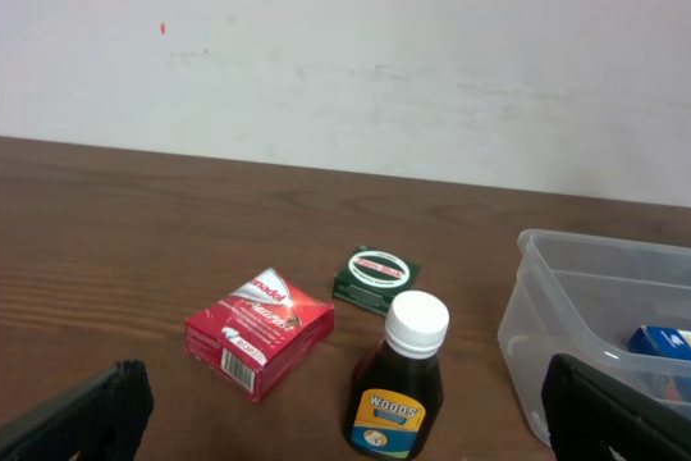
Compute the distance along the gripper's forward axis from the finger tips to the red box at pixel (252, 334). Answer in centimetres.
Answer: around 14.9 centimetres
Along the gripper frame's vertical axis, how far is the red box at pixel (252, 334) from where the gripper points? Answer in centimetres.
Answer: down by 11.3 centimetres
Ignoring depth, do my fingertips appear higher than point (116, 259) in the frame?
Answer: nope
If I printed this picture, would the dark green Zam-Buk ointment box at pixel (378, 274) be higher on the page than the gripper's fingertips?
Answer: yep
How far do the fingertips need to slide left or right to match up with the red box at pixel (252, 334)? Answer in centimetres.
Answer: left by 5.7 centimetres
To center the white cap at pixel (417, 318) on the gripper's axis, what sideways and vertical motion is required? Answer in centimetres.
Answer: right by 4.0 centimetres, down by 5.6 centimetres
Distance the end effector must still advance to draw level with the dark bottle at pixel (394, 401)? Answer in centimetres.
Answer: around 8.9 centimetres
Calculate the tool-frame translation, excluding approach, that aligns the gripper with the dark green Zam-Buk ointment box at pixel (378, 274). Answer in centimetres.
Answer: right by 3.6 centimetres, down by 12.6 centimetres
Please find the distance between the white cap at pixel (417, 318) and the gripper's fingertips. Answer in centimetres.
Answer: around 11.6 centimetres
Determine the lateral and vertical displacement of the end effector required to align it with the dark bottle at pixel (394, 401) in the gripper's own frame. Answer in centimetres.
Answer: right by 3.1 centimetres, down by 10.7 centimetres
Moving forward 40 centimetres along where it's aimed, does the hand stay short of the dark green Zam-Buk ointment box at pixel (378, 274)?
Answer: nope
